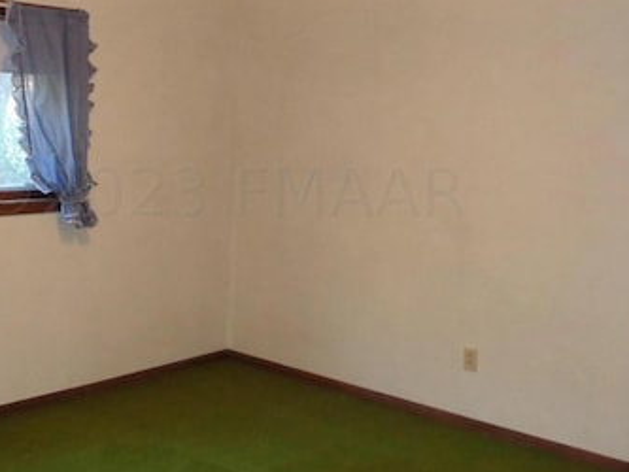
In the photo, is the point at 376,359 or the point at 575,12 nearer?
the point at 575,12

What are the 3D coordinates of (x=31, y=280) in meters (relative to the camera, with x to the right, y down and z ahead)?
(-1.47, 0.23, 4.30)

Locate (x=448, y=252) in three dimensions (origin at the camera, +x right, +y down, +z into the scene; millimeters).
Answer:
(689, 80, 4542)

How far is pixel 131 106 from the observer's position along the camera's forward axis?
4.67m

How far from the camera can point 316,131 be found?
4.98 meters

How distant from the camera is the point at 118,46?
455 cm

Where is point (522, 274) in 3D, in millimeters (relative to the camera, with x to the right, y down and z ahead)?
(1007, 185, 4318)

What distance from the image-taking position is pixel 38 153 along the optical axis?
420 centimetres

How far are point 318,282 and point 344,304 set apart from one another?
0.73 ft

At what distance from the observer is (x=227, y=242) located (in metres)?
5.43

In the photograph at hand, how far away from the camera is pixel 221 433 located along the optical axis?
4.27 m

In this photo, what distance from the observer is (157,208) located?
493cm

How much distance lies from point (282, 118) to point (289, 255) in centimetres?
84

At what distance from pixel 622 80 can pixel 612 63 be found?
0.29ft

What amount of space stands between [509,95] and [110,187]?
7.08ft

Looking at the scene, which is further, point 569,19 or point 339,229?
point 339,229

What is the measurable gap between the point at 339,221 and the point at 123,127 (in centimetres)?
134

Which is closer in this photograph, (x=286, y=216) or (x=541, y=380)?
(x=541, y=380)

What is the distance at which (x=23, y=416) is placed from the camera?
4260mm

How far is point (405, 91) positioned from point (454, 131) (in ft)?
1.17

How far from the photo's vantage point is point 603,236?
4.08 metres
